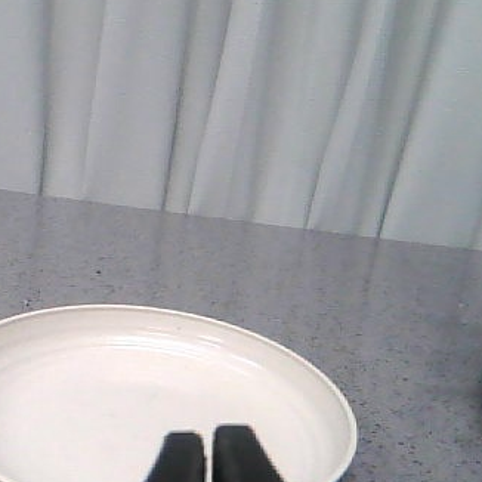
Question: Would the horizontal pixel coordinate of the centre be smaller than that of the round white plate seen at [58, 404]?
(1) yes
(2) no
Answer: (2) no

Question: Suppose the round white plate seen at [58, 404] gets flicked horizontally so it leaves the picture as soon as possible. Does it go left or right?
(1) left
(2) right
Answer: (1) left

